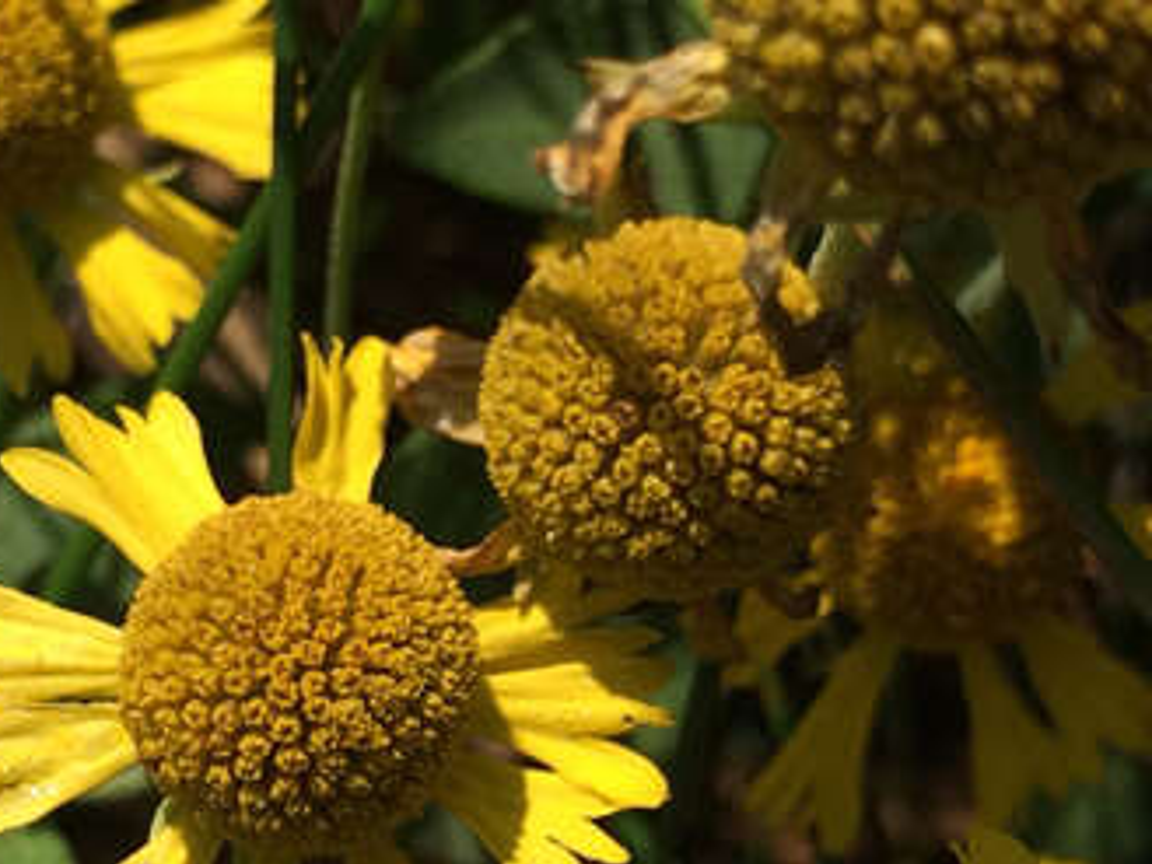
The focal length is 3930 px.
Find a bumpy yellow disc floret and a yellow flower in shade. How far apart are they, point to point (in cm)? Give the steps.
Bumpy yellow disc floret: at (660, 414), depth ≈ 14.7 cm
Yellow flower in shade: at (285, 718), depth ≈ 15.2 cm
Offset in the image plane ≈ 1.8 cm
Depth offset = 15.2 − 14.7 = 0.5 cm
Straight-line distance = √(offset in the image plane² + depth offset²) = √(1.8² + 0.5²) = 1.9 cm
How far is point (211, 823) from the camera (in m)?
0.158
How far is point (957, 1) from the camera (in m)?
0.128
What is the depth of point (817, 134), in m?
0.132
